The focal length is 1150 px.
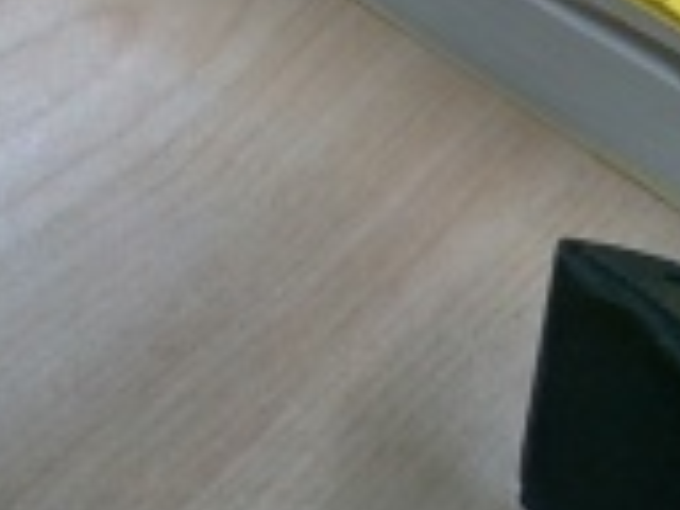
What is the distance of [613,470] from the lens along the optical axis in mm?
90

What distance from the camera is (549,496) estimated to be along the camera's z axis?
0.354ft

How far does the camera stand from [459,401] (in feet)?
0.377

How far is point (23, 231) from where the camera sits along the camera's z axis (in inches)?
4.41

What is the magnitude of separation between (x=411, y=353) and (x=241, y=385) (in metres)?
0.017

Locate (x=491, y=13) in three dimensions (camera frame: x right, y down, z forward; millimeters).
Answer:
(15, -25, 131)

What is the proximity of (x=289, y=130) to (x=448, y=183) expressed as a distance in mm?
18

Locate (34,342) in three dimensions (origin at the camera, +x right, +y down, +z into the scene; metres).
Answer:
(-0.029, 0.008, 0.106)

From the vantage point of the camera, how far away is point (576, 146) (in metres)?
0.135

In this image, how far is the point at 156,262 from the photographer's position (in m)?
0.114

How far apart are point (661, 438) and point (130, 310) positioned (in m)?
0.050

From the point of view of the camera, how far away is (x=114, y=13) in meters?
0.129

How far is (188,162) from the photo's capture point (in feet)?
0.397

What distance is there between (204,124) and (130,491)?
0.042m

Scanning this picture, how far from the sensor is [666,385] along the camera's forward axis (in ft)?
0.278

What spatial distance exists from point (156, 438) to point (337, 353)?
0.020 metres

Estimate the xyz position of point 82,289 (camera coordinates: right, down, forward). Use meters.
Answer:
(-0.025, 0.003, 0.111)
